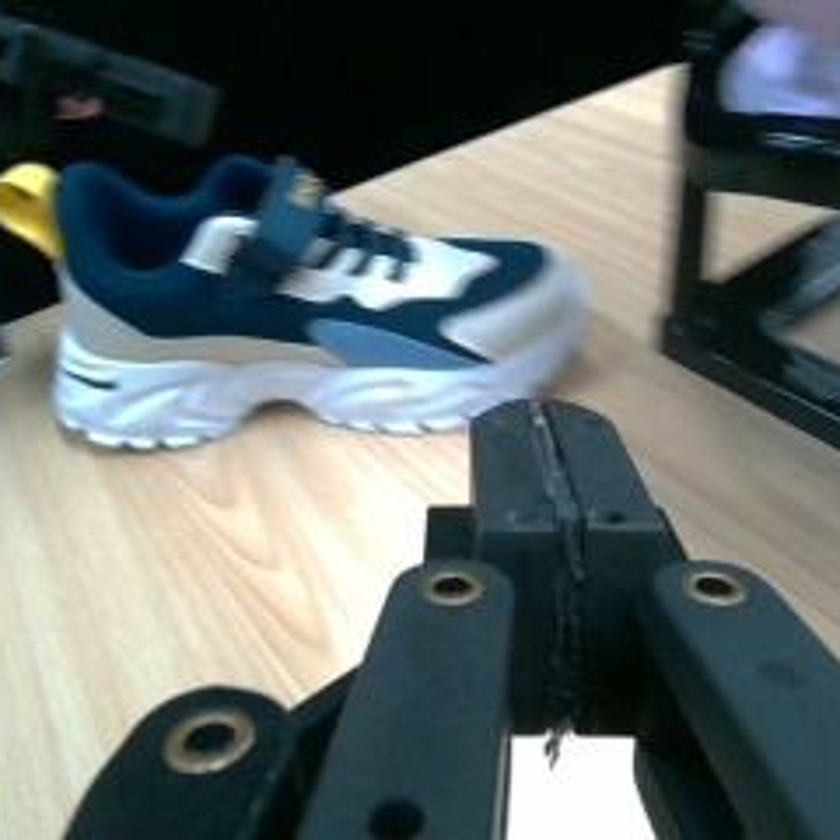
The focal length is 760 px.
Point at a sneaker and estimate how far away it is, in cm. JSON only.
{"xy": [246, 299], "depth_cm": 27.3}
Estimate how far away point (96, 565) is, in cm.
27.1
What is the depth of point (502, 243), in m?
0.315
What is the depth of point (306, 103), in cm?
110.0
